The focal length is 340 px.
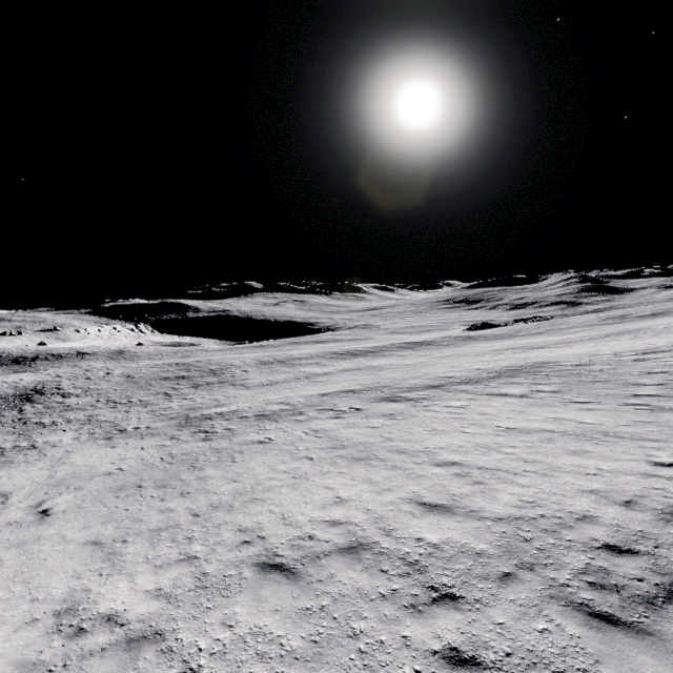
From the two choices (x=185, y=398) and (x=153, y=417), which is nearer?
(x=153, y=417)

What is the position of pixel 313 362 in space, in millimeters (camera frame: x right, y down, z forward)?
(-3322, 3785, 49438)

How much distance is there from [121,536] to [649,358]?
3034 centimetres

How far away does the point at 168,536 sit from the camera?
9094 mm

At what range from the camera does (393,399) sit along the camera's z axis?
21344 millimetres

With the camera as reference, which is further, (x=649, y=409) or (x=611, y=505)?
(x=649, y=409)

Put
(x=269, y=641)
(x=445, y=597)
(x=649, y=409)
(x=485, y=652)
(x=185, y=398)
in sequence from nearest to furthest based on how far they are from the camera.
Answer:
(x=485, y=652) → (x=269, y=641) → (x=445, y=597) → (x=649, y=409) → (x=185, y=398)

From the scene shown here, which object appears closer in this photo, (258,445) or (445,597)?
(445,597)

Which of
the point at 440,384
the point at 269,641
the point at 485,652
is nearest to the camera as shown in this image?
the point at 485,652

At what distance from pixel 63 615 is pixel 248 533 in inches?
148

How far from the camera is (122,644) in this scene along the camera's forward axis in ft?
18.9

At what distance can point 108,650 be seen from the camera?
5672 mm

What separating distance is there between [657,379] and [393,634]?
2054 cm

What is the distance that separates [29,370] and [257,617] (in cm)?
9493

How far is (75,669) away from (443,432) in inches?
489

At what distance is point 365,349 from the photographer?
5747cm

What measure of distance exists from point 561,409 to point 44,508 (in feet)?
69.9

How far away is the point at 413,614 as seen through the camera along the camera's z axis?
221 inches

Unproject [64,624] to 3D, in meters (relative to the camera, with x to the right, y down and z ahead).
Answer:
(-5.19, 5.49, 6.43)

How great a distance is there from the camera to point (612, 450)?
34.9ft

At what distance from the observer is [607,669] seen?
14.6 feet

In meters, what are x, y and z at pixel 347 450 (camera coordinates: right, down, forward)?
(0.45, 4.61, 13.61)

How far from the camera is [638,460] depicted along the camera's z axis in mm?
9805
